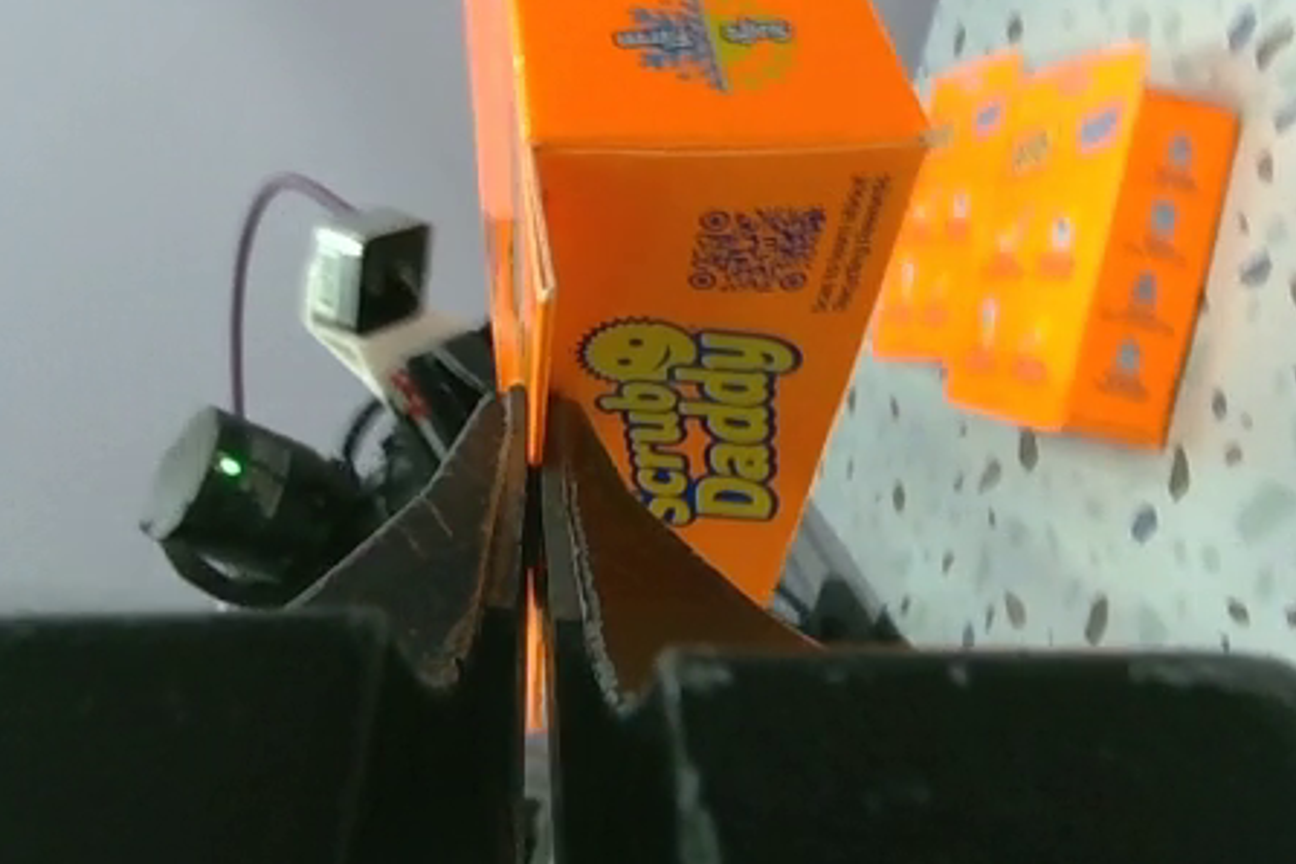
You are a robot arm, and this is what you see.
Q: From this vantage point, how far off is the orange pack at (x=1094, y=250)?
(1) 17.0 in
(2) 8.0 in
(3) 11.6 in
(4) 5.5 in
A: 1
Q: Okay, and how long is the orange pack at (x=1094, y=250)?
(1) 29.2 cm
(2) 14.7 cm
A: 2
